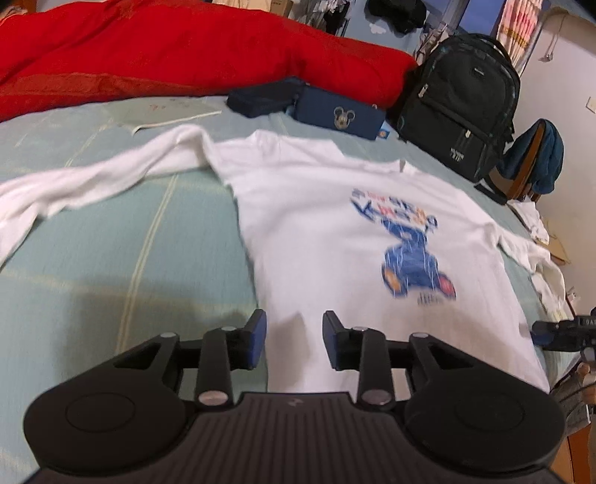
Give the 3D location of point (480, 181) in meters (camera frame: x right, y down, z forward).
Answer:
(0.557, -0.213, 0.682)

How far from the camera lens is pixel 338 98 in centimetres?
50.1

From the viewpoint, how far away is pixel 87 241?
192 millimetres

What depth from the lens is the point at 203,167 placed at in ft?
1.02

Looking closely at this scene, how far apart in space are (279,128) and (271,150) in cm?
12.7

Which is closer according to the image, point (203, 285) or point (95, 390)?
point (95, 390)

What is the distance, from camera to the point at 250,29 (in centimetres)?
53.7

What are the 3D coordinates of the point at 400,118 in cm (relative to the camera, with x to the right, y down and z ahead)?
(29.7, -37.7, 67.8)

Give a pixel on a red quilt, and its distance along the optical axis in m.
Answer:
[186, 56], 0.446 m

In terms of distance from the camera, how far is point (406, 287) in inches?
10.37

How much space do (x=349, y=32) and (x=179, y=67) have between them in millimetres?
1490

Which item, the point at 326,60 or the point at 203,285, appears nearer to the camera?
the point at 203,285

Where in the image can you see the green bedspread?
(112, 261)

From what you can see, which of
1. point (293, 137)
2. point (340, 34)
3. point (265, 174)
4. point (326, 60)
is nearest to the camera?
point (265, 174)

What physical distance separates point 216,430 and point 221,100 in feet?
1.95

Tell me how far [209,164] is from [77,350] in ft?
0.81

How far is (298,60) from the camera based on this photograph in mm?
556

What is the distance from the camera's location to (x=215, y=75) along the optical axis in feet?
1.57

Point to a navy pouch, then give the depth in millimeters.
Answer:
[337,115], 523 millimeters

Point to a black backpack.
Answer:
(462, 104)

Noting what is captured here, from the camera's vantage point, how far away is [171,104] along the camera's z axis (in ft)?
1.44

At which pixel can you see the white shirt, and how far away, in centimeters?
[335,238], 27.9 centimeters
